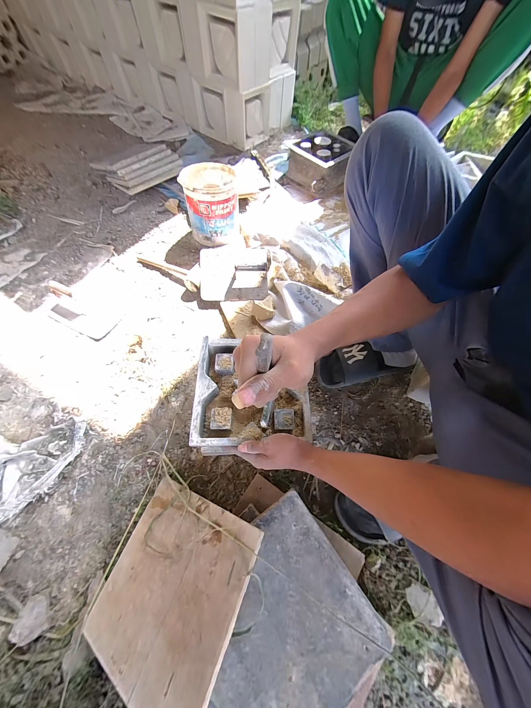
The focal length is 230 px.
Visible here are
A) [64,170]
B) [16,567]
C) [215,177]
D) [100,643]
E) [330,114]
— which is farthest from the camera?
[330,114]

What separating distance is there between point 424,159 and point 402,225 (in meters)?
0.092

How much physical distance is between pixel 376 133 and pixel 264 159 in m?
0.953

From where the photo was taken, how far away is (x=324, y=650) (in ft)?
1.142

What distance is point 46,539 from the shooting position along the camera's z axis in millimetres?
455

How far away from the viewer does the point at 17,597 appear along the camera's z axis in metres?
0.412

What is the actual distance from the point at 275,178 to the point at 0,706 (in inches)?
61.63

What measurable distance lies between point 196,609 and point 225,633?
53 millimetres

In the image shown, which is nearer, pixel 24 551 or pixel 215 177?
pixel 24 551

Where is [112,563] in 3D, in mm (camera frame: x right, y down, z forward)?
(-291, 398, 445)

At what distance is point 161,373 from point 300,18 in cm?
161.5

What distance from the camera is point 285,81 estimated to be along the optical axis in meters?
1.123

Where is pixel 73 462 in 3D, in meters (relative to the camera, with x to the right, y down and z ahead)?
(-0.427, 0.242, 0.521)

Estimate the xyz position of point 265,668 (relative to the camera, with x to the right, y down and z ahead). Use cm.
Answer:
(0.0, 45.7, 34.0)

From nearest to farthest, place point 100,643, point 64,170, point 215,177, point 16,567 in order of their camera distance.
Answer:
1. point 100,643
2. point 16,567
3. point 215,177
4. point 64,170

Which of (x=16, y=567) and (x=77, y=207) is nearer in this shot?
(x=16, y=567)

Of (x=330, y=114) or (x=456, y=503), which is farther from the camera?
(x=330, y=114)

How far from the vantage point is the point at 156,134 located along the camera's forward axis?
114.4cm

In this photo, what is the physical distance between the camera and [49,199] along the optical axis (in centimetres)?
94.7

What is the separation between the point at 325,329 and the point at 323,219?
870mm

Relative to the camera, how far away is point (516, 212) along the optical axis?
196mm

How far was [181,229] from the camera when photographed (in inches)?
35.28

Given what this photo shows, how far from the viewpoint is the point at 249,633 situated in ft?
1.162
